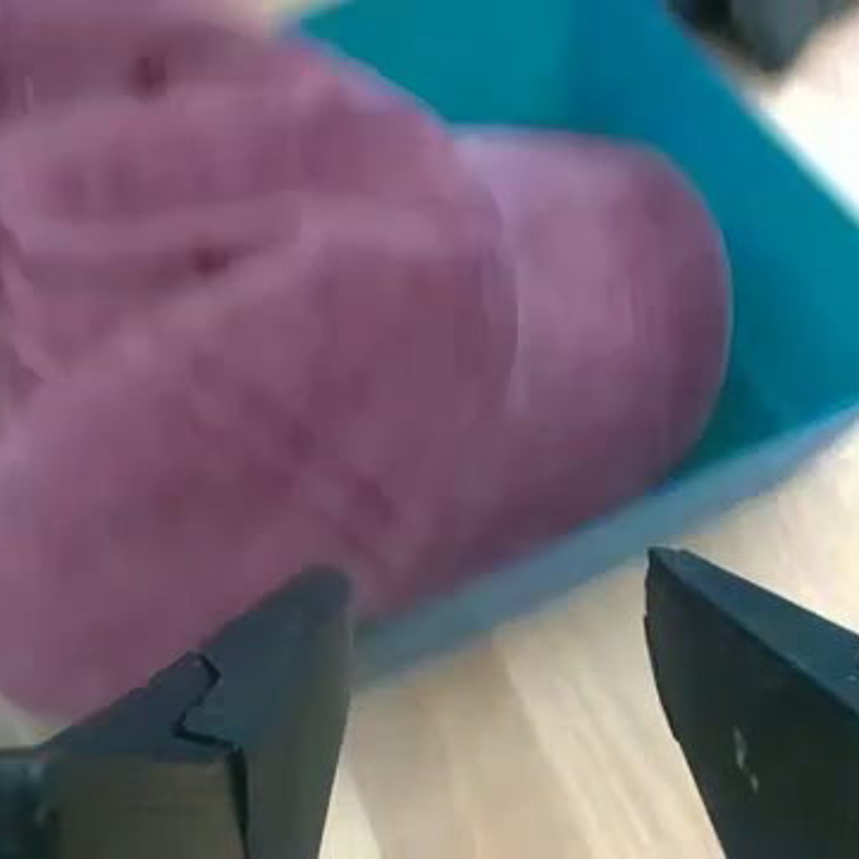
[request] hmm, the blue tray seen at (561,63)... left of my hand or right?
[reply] right
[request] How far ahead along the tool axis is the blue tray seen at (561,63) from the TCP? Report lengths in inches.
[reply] 7.5 inches
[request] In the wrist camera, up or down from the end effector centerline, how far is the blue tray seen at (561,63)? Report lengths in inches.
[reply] up: 3.4 inches
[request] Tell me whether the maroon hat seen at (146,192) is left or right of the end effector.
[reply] left
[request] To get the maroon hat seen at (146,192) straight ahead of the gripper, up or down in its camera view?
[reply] up
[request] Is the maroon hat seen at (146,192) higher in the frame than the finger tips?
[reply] yes
